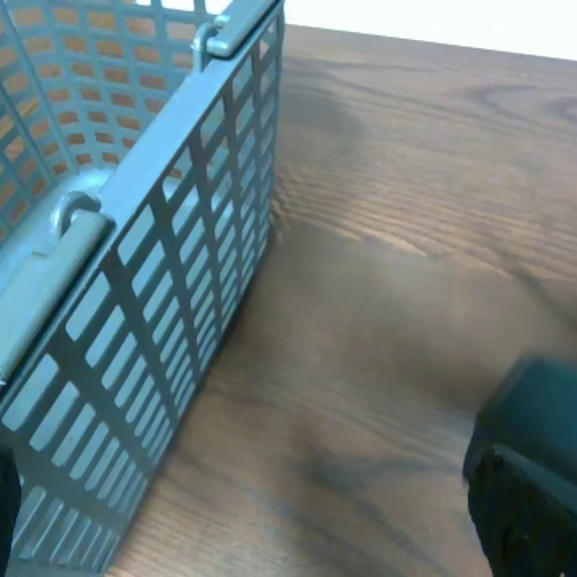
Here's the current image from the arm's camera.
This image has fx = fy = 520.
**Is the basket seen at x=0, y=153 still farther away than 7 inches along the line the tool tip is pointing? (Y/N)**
Y

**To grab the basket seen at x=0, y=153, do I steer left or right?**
left

